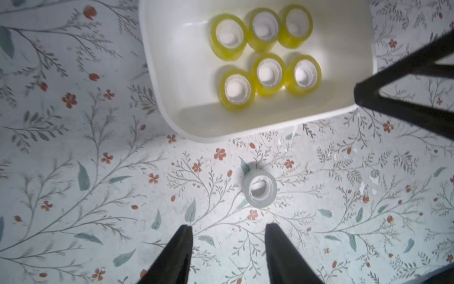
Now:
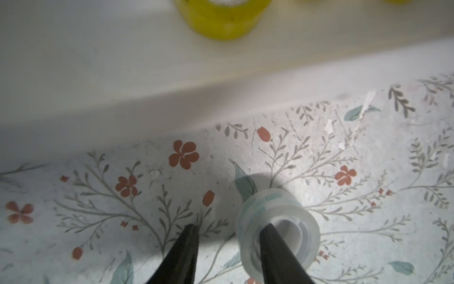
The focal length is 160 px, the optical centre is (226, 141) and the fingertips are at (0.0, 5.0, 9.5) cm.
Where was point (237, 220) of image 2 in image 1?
[242, 183]
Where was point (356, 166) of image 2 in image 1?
[293, 159]
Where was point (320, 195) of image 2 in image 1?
[279, 172]
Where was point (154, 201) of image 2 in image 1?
[207, 174]
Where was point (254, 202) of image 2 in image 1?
[249, 174]
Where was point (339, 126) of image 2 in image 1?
[283, 142]
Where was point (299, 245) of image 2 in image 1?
[269, 192]
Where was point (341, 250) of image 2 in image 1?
[292, 202]
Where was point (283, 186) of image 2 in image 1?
[262, 168]
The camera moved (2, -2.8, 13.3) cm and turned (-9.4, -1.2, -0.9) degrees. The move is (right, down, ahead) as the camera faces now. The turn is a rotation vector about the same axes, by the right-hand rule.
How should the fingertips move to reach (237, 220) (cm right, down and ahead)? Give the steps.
Same point in image 1: (242, 183)
Lens distortion: small
With the camera's turn undone = (242, 183) rotated by (9.4, 1.2, 0.9) degrees = (244, 156)
Parallax in y = 156 - 220 = -64 px
Pixels from centre = 156 - 141 = 15 px
Depth = (focal length × move down - pixels from centre × move ahead) / parallax = (160 × (-2.8) - 15 × 13.3) / (-64) = (-448 - 199.5) / (-64) = -647.5 / (-64) = 10.1 cm
Right of the camera ≈ 0.7 cm
Down from the camera ≈ 4.7 cm
Offset = (right, down, depth) - fingertips = (0.7, 4.7, 10.1) - (0.0, 5.0, 9.5) = (0.7, -0.3, 0.6) cm
Would the fingertips close on that exact spot? maybe
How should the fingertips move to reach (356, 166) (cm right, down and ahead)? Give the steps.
Same point in image 1: (293, 159)
Lens distortion: small
With the camera's turn undone = (293, 159) rotated by (9.4, 1.2, 0.9) degrees = (297, 134)
Parallax in x = 297 - 356 = -59 px
Pixels from centre = 297 - 226 = 71 px
Depth = (focal length × move right - pixels from centre × move ahead) / parallax = (160 × 2 - 71 × 13.3) / (-59) = (320 - 944.3) / (-59) = -624.3 / (-59) = 10.6 cm
Right of the camera = (x - centre x) × depth / focal length = (356 - 226) × 10.6 / 160 = 8.6 cm
Down from the camera = (y - centre y) × depth / focal length = (166 - 141) × 10.6 / 160 = 1.7 cm
Offset = (right, down, depth) - fingertips = (8.6, 1.7, 10.6) - (0.0, 5.0, 9.5) = (8.6, -3.3, 1.1) cm
Would the fingertips close on that exact spot? no
